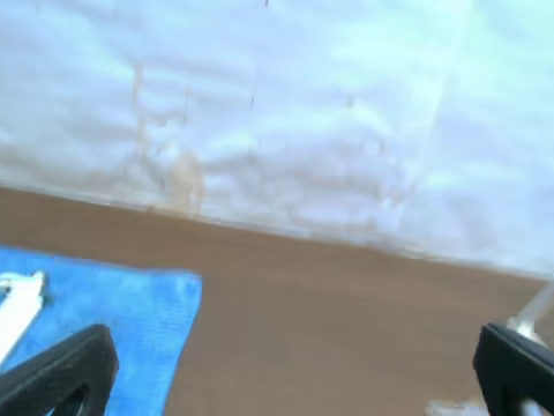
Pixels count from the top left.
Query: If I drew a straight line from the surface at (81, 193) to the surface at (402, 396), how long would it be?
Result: It comes to 58.5 cm.
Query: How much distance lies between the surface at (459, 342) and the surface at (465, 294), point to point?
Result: That's roughly 13.4 cm.
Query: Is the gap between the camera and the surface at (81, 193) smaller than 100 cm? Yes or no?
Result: yes
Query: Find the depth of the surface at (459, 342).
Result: Estimated at 49.5 cm.
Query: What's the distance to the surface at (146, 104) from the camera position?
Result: Estimated at 59.9 cm.
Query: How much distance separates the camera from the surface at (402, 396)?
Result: 39.8 cm, roughly.
